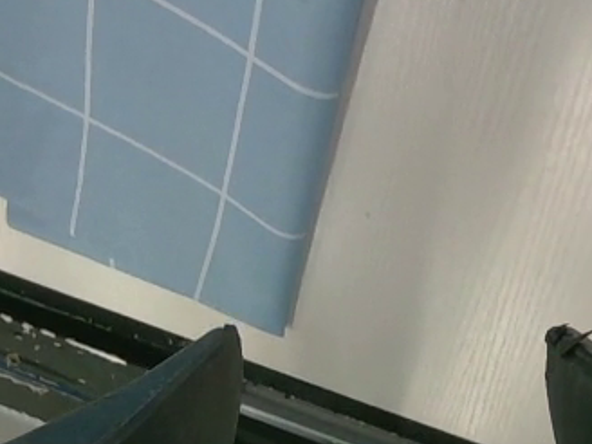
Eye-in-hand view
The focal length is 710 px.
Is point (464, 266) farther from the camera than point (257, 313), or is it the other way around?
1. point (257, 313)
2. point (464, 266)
1
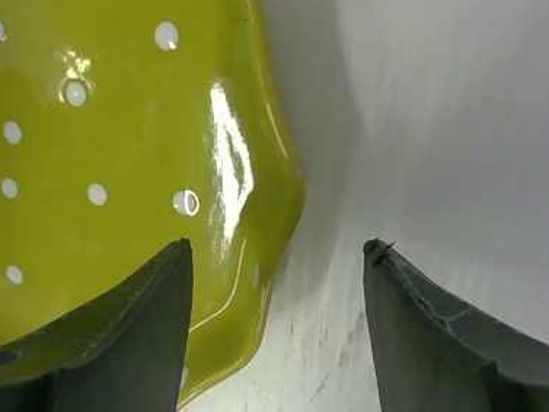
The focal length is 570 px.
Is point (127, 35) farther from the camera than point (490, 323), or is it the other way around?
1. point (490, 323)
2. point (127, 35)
2
